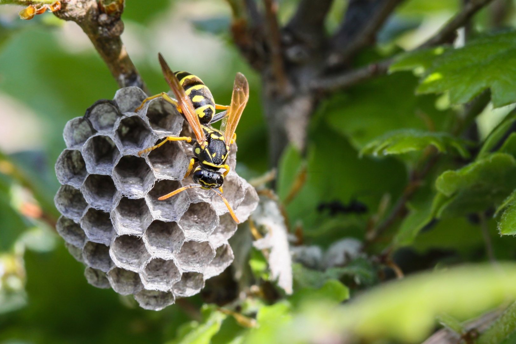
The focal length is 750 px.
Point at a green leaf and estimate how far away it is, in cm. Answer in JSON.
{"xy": [412, 142], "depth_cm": 10.0}
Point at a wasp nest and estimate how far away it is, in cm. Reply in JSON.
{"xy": [133, 206], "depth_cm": 9.8}
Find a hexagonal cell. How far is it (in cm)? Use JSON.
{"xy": [168, 204], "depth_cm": 9.7}
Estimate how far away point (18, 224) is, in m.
0.132
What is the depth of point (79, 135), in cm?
9.4
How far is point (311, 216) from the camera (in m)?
0.130
